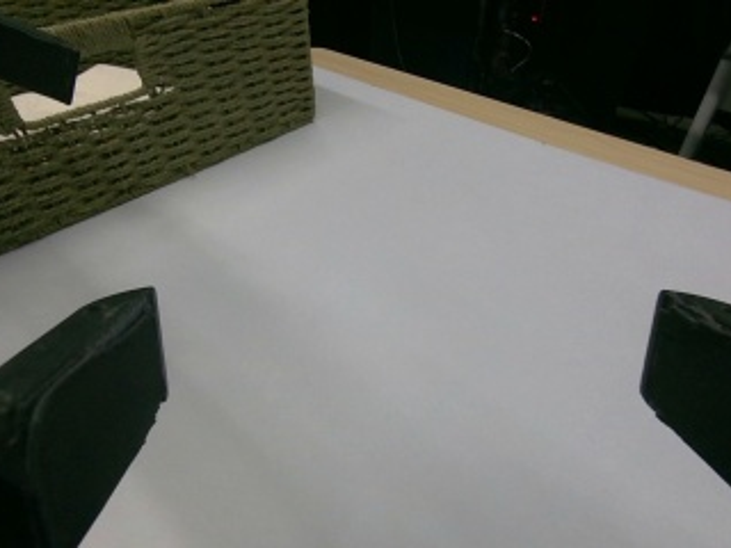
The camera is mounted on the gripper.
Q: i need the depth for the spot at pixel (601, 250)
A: Seen from the camera, the spot at pixel (601, 250) lies at a depth of 12.4 in.
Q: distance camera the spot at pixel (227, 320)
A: The image puts the spot at pixel (227, 320) at a depth of 10.8 in.
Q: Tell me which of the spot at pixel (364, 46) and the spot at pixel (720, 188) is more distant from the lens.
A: Between the spot at pixel (364, 46) and the spot at pixel (720, 188), the one lying at greater depth is the spot at pixel (364, 46).
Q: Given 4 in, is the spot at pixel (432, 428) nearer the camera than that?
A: No.
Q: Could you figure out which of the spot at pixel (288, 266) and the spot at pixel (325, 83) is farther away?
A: Of the spot at pixel (288, 266) and the spot at pixel (325, 83), the one farther from the camera is the spot at pixel (325, 83).
